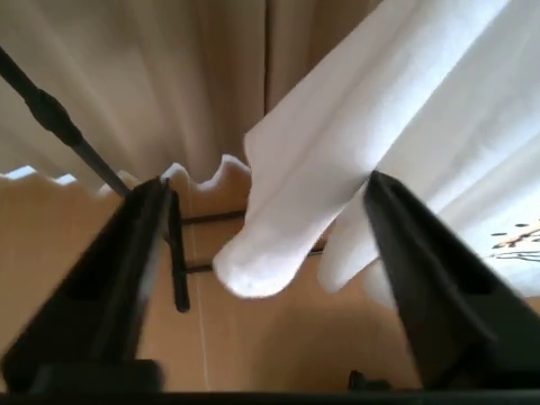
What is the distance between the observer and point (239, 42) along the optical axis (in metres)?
0.75

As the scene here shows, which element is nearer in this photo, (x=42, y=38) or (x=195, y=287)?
(x=42, y=38)

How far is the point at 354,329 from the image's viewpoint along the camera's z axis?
1.13 metres

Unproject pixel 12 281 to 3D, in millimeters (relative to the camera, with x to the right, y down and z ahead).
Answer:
(-847, 262, 1135)

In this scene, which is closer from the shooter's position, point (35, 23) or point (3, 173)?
point (35, 23)

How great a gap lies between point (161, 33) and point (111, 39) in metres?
0.10

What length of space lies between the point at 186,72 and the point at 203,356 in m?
0.80

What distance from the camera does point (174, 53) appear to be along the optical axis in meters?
0.73

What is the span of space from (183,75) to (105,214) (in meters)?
0.66

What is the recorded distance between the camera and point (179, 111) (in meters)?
0.89

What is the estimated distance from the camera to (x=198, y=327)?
3.637ft

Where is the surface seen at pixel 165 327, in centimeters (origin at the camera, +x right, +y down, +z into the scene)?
(-32.0, 38.6, 110.4)

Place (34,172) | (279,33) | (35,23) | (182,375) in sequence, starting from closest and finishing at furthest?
(35,23)
(279,33)
(182,375)
(34,172)

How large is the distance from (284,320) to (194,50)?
31.48 inches

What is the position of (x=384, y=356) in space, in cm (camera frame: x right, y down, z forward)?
(33.2, 44.9, 109.9)

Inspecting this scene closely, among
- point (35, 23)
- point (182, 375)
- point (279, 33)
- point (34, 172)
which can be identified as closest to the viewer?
point (35, 23)

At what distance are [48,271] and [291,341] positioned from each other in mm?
819

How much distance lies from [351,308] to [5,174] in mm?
1298

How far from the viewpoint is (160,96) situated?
0.86 meters

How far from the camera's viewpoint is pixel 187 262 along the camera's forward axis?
118.0cm

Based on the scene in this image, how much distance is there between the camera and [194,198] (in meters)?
1.26

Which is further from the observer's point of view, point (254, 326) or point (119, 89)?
point (254, 326)

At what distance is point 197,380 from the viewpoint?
1052 millimetres
